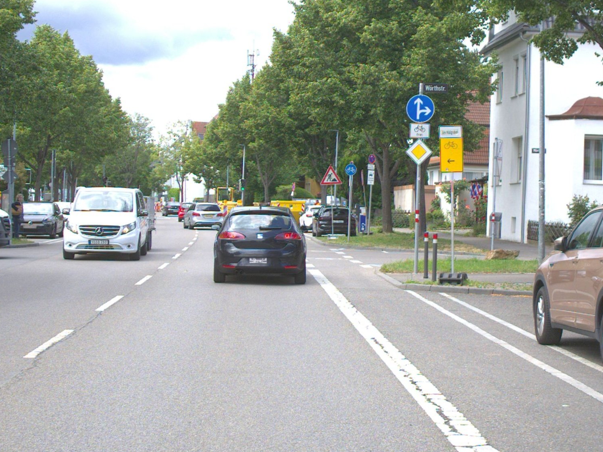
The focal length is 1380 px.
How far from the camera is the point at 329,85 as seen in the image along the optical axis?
1871 inches

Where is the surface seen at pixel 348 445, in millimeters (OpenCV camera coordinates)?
(293, 1369, 8667)

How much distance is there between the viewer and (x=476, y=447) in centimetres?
869

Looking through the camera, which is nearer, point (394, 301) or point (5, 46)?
point (394, 301)

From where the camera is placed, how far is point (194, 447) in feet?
27.9

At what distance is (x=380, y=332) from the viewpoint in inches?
643

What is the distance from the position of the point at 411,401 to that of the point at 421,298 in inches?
461

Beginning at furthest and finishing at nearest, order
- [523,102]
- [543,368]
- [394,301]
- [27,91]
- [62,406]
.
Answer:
[523,102] → [27,91] → [394,301] → [543,368] → [62,406]

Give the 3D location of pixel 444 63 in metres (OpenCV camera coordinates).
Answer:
(4.85, -5.50, 46.92)

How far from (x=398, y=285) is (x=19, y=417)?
16693mm

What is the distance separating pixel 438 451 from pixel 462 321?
976 centimetres

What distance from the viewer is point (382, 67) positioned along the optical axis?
46.5 metres

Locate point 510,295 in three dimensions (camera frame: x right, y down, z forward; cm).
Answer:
(350, 115, 2324)

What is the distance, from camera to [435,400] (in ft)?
35.2

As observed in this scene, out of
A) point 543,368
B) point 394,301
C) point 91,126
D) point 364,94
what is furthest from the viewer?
point 91,126

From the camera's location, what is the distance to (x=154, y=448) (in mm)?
8457

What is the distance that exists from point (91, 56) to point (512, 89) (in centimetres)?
2584

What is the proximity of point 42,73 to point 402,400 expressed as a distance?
3434 centimetres

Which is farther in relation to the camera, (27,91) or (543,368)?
(27,91)

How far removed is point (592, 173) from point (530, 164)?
12.8ft

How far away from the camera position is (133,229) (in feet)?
115

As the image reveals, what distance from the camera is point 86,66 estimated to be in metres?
71.9

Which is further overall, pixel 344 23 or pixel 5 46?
pixel 344 23
